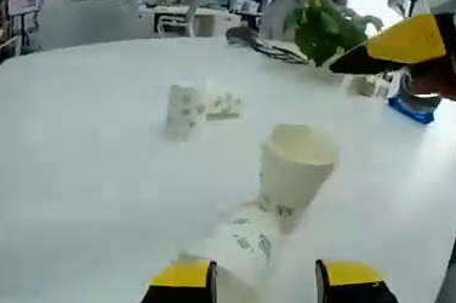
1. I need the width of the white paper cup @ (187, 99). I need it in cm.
5.6 cm.
